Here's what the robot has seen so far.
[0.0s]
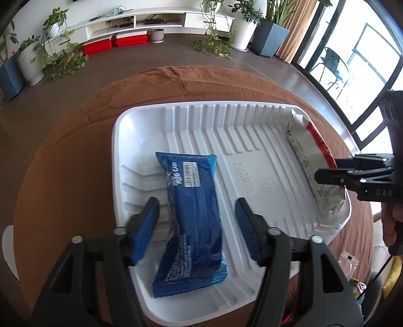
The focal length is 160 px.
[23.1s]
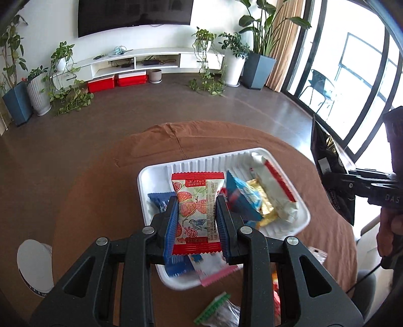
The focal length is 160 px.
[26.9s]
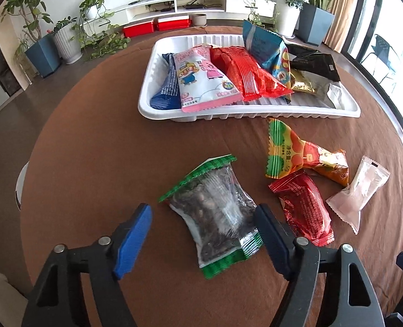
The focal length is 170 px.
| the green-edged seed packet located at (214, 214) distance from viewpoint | 115mm |
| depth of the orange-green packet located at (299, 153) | 107mm |
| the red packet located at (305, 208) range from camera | 117mm |
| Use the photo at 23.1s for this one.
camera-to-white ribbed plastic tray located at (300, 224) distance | 240mm |
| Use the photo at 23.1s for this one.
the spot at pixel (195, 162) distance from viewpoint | 302mm |
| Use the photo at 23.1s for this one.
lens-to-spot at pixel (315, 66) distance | 1569mm |
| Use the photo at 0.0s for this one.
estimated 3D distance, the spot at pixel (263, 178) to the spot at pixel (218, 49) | 1763mm |
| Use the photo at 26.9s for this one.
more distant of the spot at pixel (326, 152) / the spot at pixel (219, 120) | The spot at pixel (219, 120) |
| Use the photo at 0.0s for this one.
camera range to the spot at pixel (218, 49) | 1400mm |
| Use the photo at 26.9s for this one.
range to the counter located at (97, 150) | 164mm |
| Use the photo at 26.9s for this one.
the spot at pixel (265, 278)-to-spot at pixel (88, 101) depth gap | 105mm |
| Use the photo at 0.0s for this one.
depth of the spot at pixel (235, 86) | 318mm |
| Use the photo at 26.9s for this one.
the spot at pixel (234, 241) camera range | 103mm |
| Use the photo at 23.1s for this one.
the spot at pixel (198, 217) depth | 111mm |
